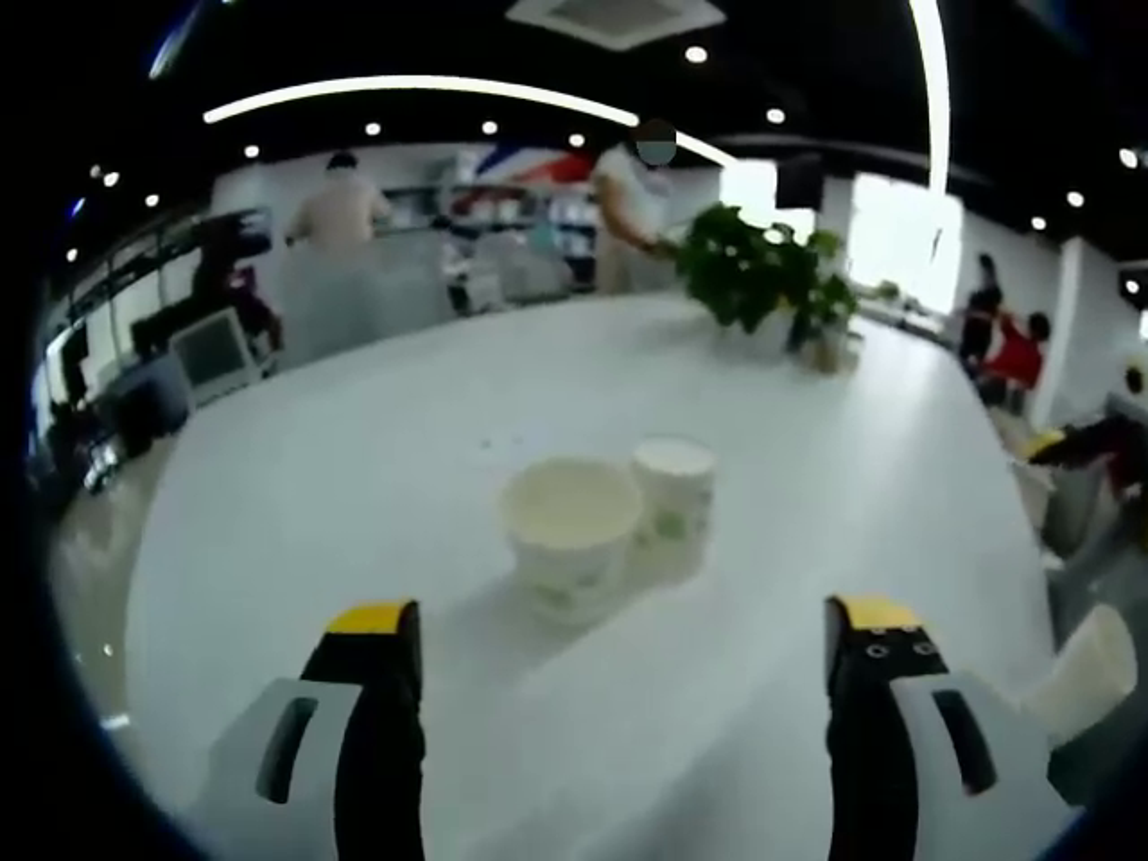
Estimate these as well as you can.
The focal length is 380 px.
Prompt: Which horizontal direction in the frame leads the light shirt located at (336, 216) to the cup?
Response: right

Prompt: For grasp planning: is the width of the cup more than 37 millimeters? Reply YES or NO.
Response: YES

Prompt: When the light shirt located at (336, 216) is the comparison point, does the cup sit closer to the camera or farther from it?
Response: closer

